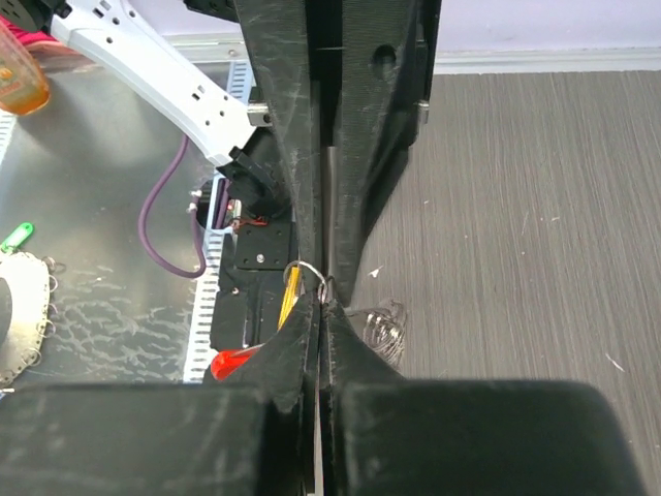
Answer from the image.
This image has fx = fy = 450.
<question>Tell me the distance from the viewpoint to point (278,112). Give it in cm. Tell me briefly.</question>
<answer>Somewhere near 14.0 centimetres.</answer>
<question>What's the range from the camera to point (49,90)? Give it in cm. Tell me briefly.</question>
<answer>71.1 centimetres.</answer>
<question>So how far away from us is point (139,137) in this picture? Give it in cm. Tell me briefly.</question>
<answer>67.5 centimetres from the camera.</answer>
